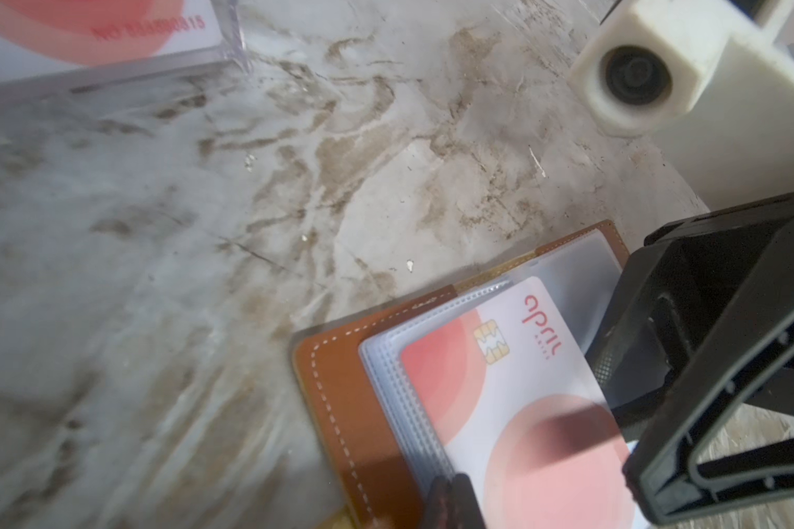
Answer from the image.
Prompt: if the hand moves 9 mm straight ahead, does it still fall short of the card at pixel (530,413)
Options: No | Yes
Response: Yes

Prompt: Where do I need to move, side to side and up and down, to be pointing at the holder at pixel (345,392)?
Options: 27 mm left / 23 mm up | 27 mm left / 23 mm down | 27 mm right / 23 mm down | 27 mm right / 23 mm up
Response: 27 mm left / 23 mm up

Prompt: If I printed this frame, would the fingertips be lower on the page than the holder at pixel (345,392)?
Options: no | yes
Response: yes

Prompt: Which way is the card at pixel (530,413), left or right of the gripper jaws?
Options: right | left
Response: right

